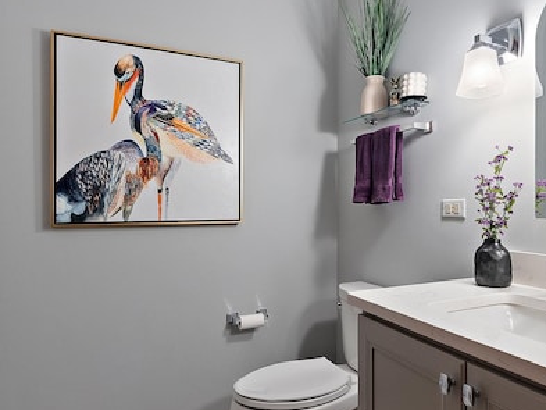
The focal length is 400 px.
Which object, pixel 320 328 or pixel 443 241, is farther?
pixel 320 328

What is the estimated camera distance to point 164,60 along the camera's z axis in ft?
6.38

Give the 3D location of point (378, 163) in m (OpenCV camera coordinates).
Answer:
(0.49, -0.19, 1.80)

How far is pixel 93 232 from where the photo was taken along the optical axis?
1867 mm

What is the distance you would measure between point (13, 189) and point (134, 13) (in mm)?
928

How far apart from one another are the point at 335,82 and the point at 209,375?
171cm

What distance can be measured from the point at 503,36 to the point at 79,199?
176cm

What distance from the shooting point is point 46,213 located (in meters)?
1.80

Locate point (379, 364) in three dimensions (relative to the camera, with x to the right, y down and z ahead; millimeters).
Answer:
(293, 434, 1065)

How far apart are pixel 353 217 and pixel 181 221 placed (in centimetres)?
90

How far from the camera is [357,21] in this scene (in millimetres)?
2123

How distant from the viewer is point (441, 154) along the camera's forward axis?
159 centimetres

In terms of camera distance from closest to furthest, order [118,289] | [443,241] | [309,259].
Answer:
[443,241] < [118,289] < [309,259]

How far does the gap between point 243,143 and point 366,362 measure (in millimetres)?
1300

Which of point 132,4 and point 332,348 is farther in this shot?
point 332,348

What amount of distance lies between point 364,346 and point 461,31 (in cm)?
123

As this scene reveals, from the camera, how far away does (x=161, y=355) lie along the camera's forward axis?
6.42 ft

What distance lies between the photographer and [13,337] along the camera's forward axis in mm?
1752

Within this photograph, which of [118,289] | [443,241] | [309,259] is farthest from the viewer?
[309,259]

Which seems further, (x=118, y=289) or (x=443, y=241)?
(x=118, y=289)

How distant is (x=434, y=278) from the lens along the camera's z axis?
5.32 ft

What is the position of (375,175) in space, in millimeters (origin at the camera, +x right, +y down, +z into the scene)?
(477, -133, 1816)

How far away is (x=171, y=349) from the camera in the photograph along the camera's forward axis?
6.47 ft
